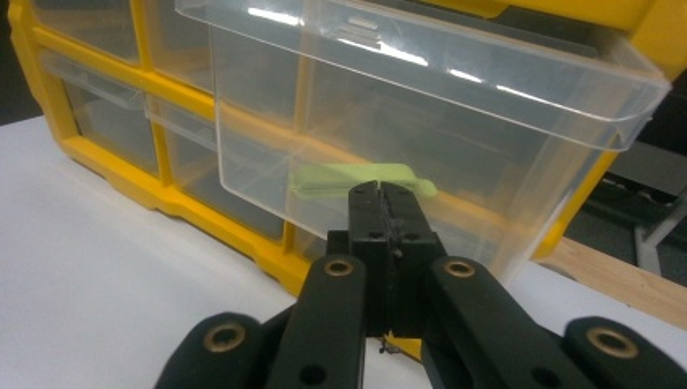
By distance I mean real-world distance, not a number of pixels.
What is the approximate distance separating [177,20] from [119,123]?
4.87 inches

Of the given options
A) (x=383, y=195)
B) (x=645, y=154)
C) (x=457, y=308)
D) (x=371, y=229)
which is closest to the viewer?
(x=457, y=308)

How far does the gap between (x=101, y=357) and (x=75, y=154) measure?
20.4 centimetres

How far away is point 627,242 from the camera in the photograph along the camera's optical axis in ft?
4.774

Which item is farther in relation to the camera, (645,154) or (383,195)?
(645,154)

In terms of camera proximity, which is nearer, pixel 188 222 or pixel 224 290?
pixel 224 290

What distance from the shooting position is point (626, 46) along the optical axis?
0.106 m

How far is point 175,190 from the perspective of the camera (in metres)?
0.287

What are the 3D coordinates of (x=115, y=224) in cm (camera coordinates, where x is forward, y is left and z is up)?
(28.2, 18.3, -2.5)

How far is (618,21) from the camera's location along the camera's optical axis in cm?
10.8

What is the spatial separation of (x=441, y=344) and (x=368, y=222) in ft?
0.107

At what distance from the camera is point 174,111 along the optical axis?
9.06 inches

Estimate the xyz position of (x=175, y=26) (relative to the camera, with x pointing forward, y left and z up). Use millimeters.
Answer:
(205, 98, 98)

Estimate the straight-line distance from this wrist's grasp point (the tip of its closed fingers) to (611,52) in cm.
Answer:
9.4

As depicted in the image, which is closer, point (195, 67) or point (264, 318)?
point (195, 67)

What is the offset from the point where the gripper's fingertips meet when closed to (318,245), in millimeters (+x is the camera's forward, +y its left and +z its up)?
(123, 25, -28)

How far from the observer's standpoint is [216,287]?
24.9cm

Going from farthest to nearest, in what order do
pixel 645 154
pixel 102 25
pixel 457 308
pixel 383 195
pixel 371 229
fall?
pixel 645 154, pixel 102 25, pixel 383 195, pixel 371 229, pixel 457 308

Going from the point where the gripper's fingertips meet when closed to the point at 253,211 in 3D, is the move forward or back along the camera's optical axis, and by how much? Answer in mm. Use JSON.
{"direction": "forward", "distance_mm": 142}

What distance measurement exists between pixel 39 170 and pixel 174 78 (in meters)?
0.198

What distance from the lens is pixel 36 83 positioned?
294mm

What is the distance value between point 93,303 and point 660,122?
1.860 meters

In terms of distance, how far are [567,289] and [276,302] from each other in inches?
9.77

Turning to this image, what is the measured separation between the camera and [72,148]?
31.6cm

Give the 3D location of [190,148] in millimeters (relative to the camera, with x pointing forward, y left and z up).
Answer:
(252, 109, 33)

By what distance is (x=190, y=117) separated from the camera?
0.226m

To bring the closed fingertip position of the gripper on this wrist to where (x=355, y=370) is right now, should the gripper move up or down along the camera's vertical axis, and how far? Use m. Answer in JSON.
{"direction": "down", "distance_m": 0.018}
